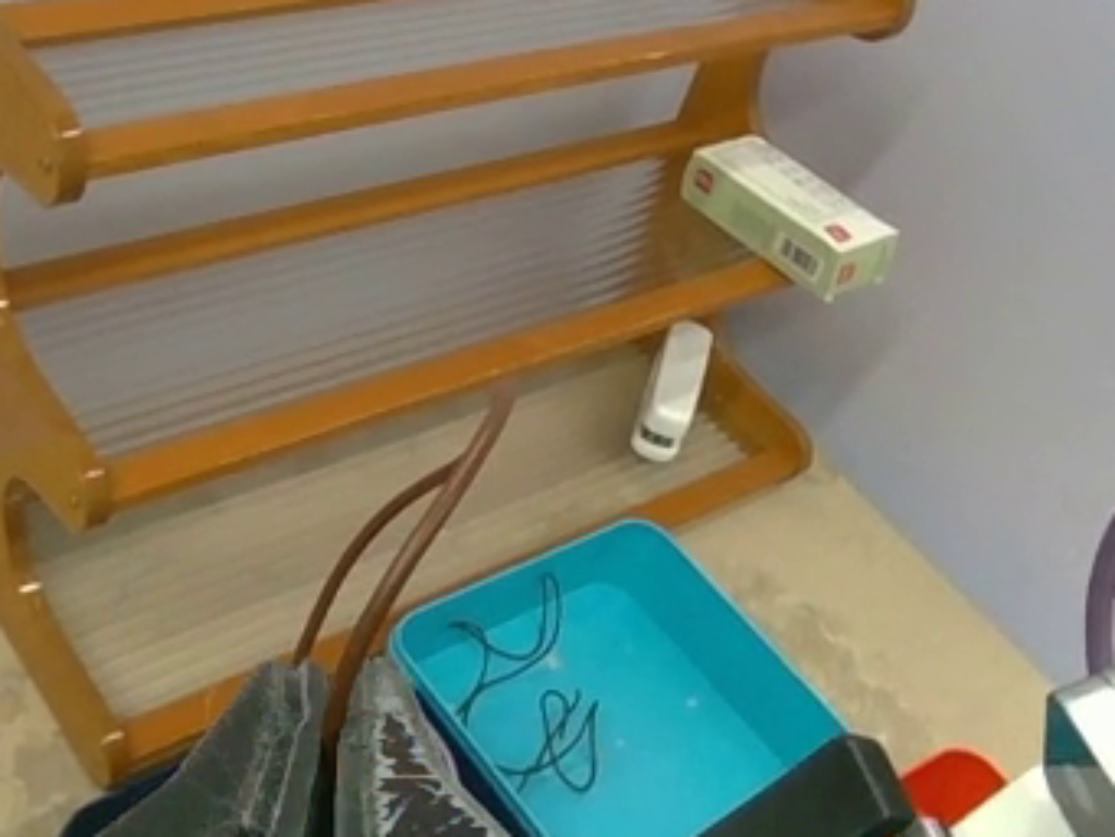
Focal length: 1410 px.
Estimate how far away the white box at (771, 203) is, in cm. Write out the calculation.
Real size ~ 12.5 cm
Endpoints: (696, 151), (879, 278)
Apparent size = sqrt((879 - 696)**2 + (278 - 151)**2) = 223 px
Distance = focal length * real size / apparent size = 1410 * 12.5 / 223 = 79.0 cm
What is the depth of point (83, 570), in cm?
73.0
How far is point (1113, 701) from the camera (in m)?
0.248
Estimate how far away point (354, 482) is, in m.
0.819
